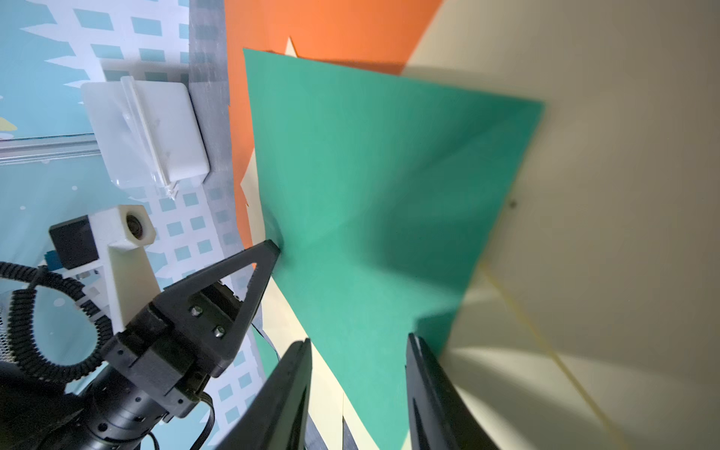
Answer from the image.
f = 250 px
**I need the approach-axis distance from the fingertips to the green paper located at [388, 158]. Round it.**
About 2 centimetres.

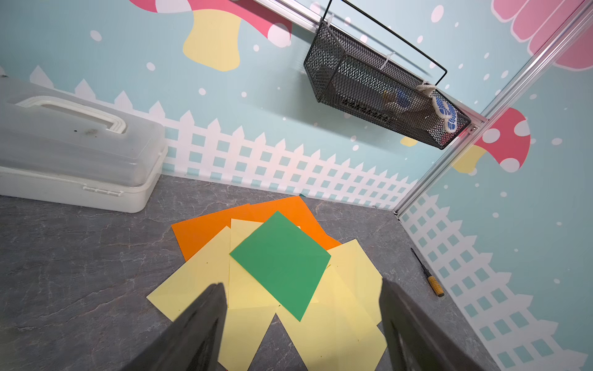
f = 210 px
**I need the approach-axis distance from the fingertips to the green paper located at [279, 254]. Round it.**
About 31 centimetres.

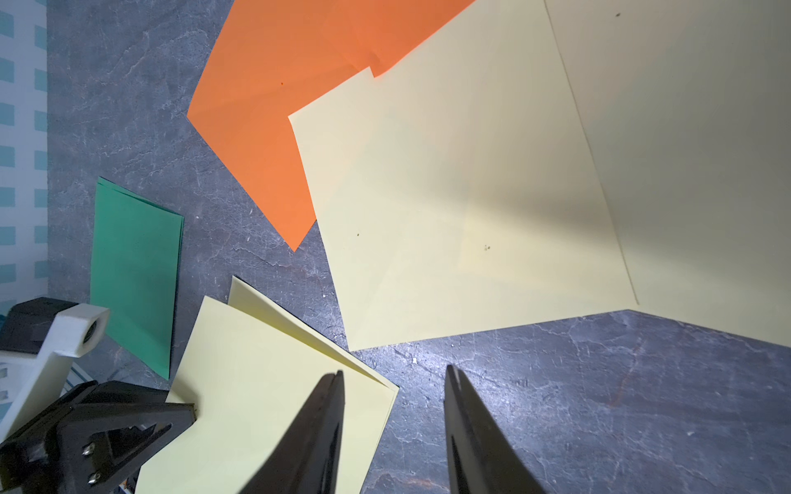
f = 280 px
**I need the approach-axis distance from the fingertips to the pale yellow sheet located at [468, 234]. Round it.**
About 10 centimetres.

